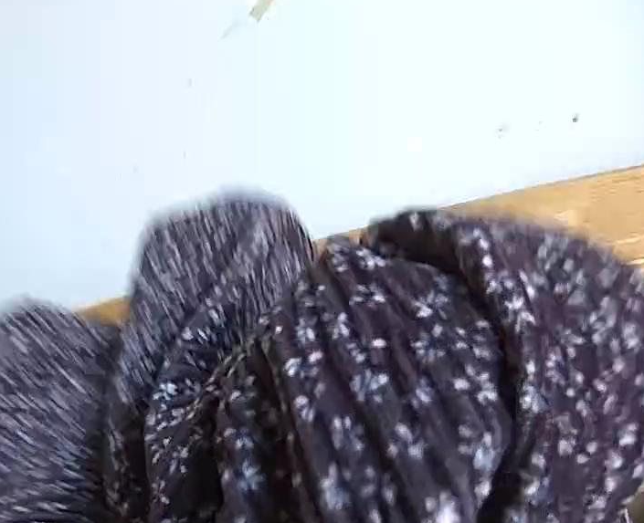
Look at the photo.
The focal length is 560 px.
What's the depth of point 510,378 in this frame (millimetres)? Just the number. 78
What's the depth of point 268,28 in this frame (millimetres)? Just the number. 464
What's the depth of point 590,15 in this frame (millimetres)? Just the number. 439
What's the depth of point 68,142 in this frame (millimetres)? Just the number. 492
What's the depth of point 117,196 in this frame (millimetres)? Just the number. 505
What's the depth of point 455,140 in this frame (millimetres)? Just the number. 478
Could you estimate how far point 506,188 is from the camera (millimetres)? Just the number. 481
